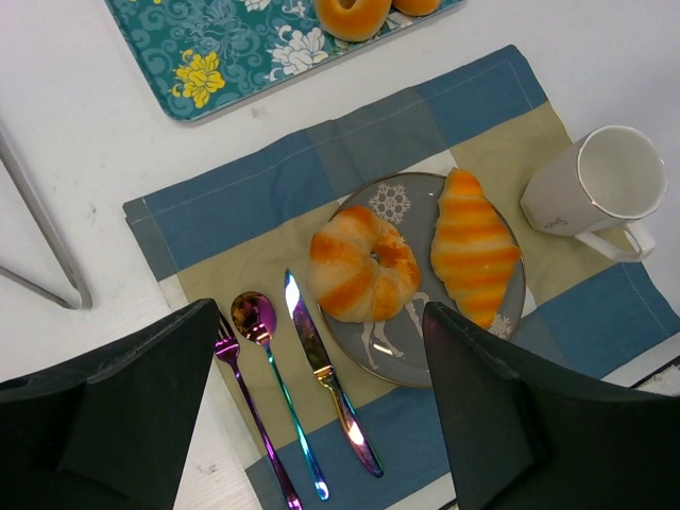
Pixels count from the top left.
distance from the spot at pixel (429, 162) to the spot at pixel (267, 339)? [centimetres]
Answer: 25.0
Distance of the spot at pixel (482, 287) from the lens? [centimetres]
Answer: 38.2
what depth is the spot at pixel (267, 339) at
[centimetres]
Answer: 39.4
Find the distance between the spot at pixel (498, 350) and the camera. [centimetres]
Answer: 9.7
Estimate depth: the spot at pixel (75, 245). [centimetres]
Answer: 39.8
